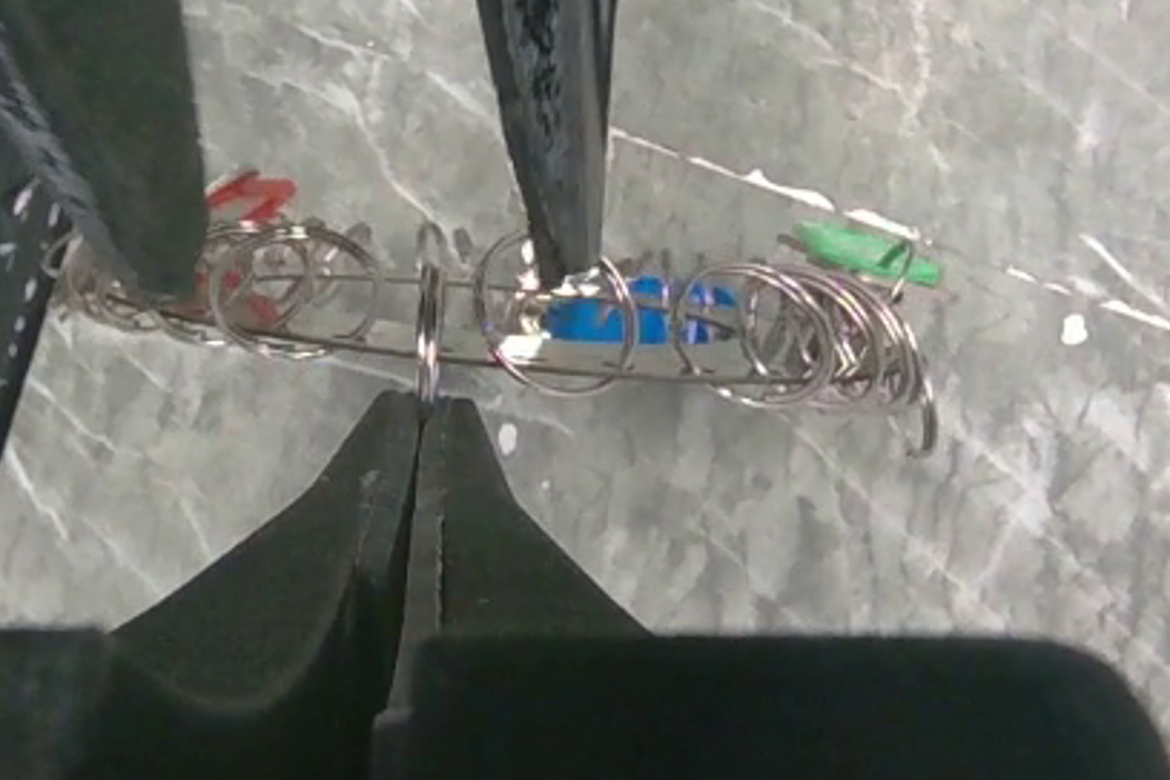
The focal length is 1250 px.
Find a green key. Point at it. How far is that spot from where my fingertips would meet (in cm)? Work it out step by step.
Where the fingertips would meet: at (421, 426), depth ≈ 14.9 cm
Green key: at (864, 253), depth ≈ 31.0 cm
Ahead = object depth - fingertip depth = 31.0 - 14.9 = 16.1 cm
Right of the fingertips ≈ 10.4 cm
Down from the fingertips ≈ -2.3 cm
Total distance = √(ahead² + right² + down²) = √(16.1² + 10.4² + (-2.3)²) = 19.3 cm
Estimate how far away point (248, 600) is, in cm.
8.4
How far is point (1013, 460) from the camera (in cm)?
30.6
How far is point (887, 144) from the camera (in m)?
0.308
